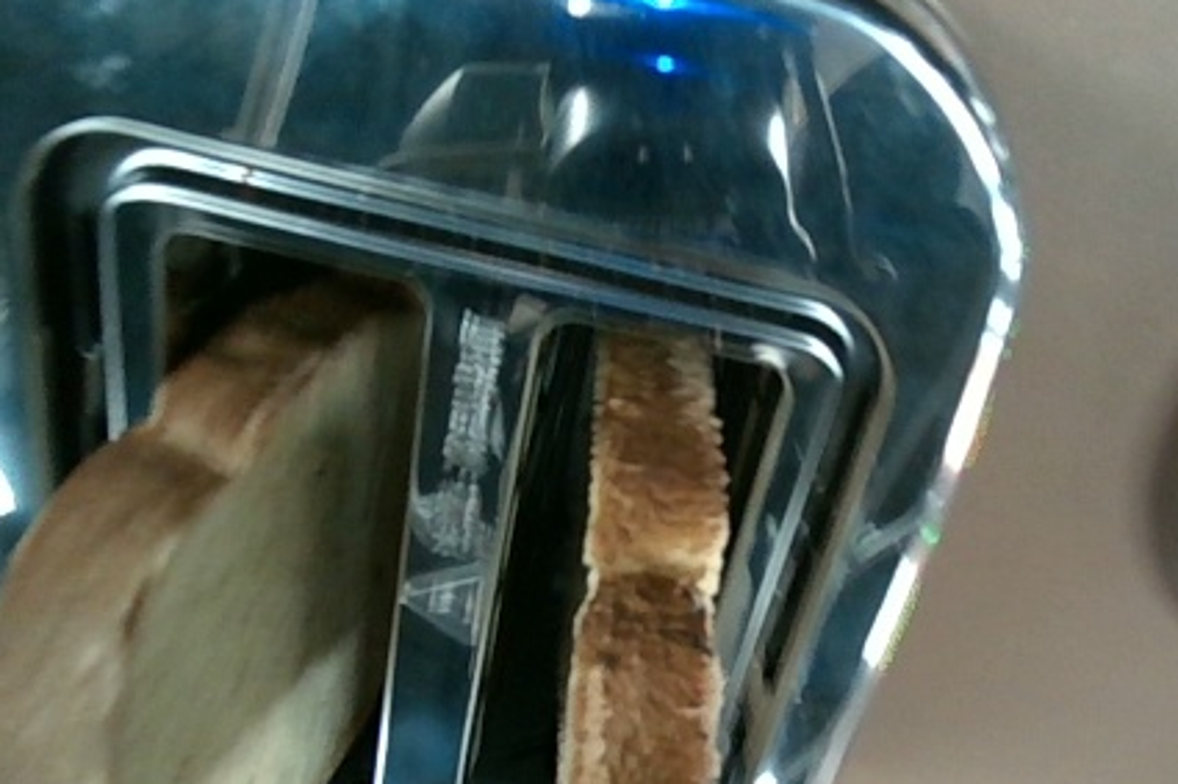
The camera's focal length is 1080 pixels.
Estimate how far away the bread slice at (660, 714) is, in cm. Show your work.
Physical span ≈ 1.9 cm
Opposite edges: (562, 710), (720, 717)
Apparent span = √((720 − 562)² + (717 − 710)²) = 158 px
Depth = focal length × physical span ÷ apparent span = 1080 × 1.9 ÷ 158 = 13.0 cm
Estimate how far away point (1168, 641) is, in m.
0.41
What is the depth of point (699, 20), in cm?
12.7
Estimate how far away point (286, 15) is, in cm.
12.8
